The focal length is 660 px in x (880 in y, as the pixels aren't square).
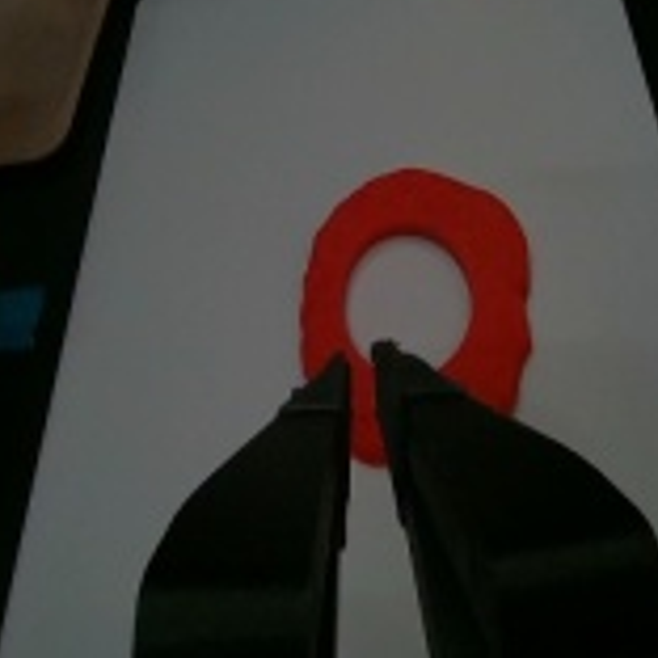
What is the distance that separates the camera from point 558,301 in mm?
266

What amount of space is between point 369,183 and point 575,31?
0.131 m

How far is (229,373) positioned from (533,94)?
17.4 cm

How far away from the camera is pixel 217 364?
0.271 meters

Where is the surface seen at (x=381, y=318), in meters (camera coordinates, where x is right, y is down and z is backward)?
(0.022, -0.003, -0.270)

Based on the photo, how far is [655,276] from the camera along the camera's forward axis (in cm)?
26.6

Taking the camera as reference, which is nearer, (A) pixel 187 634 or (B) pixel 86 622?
(A) pixel 187 634

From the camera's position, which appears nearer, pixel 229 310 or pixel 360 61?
pixel 229 310

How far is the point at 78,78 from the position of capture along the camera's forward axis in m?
0.340

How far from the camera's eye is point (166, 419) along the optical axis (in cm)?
26.4

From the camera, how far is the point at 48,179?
0.322 metres

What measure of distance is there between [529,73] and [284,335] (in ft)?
0.512

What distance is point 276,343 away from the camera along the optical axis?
27.2 centimetres

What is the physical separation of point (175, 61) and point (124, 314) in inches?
4.57

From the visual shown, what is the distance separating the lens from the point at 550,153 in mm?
295

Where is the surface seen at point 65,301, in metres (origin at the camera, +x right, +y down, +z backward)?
(-0.115, -0.009, -0.291)

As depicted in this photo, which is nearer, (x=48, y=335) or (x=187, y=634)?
(x=187, y=634)

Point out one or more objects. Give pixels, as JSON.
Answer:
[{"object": "red ring", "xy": [428, 280]}]
